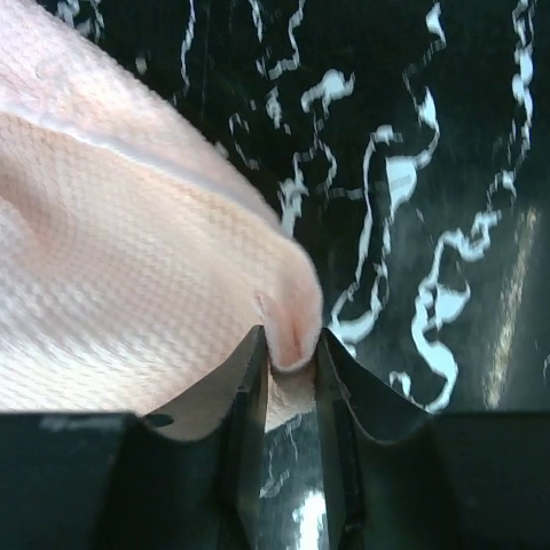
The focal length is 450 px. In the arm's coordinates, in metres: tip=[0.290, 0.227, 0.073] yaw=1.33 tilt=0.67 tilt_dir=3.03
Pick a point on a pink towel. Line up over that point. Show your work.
Pink towel: pixel (103, 258)
Where the gripper would land: (292, 331)
Error right in the image ≈ -0.074 m
Error up in the image ≈ 0.022 m
Image right, in the arm's axes = (cos(yaw), sin(yaw)) = (cos(1.33), sin(1.33)) = (0.238, 0.971)
Image up, in the arm's axes = (-sin(yaw), cos(yaw)) = (-0.971, 0.238)
Move = error right × image right + error up × image up = -0.074 × (0.238, 0.971) + 0.022 × (-0.971, 0.238) = (-0.039, -0.067) m
Goal = tip + move = (0.290, 0.227) + (-0.039, -0.067) = (0.251, 0.160) m
Distance to move = √((-0.039)² + (-0.067)²) = 0.078 m
Lined up before the move (within 0.02 m)? 0.078 ≥ 0.02, so no
